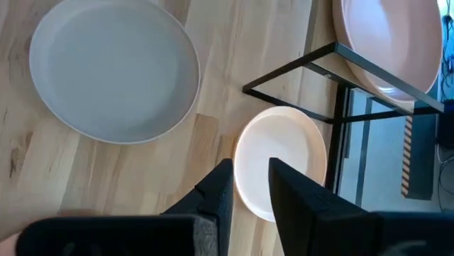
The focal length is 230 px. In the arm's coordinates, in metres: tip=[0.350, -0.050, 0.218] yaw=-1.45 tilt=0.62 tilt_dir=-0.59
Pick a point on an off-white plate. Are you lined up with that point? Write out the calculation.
Off-white plate: at (114, 61)
Going straight down, the gripper lands at: (167, 156)
Gap right in the image ≈ -0.071 m
Gap up in the image ≈ 0.118 m
Image right, in the arm's axes = (cos(yaw), sin(yaw)) = (cos(-1.45), sin(-1.45)) = (0.121, -0.993)
Image up, in the arm's axes = (-sin(yaw), cos(yaw)) = (0.993, 0.121)
Move = gap right × image right + gap up × image up = -0.071 × (0.121, -0.993) + 0.118 × (0.993, 0.121) = (0.109, 0.085) m
New position = tip + move = (0.350, -0.050) + (0.109, 0.085) = (0.459, 0.035) m
Distance to move = √(0.109² + 0.085²) = 0.138 m
Lined up (within 0.02 m)? 0.138 ≥ 0.02, so no
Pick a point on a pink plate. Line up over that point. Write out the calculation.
Pink plate: at (388, 28)
Going straight down, the gripper lands at: (167, 156)
Gap right in the image ≈ 0.253 m
Gap up in the image ≈ 0.169 m
Image right, in the arm's axes = (cos(yaw), sin(yaw)) = (cos(-1.45), sin(-1.45)) = (0.121, -0.993)
Image up, in the arm's axes = (-sin(yaw), cos(yaw)) = (0.993, 0.121)
Move = gap right × image right + gap up × image up = 0.253 × (0.121, -0.993) + 0.169 × (0.993, 0.121) = (0.198, -0.231) m
New position = tip + move = (0.350, -0.050) + (0.198, -0.231) = (0.548, -0.281) m
Distance to move = √(0.198² + (-0.231)²) = 0.304 m
Lined up to begin with (within 0.02 m)? 0.304 ≥ 0.02, so no
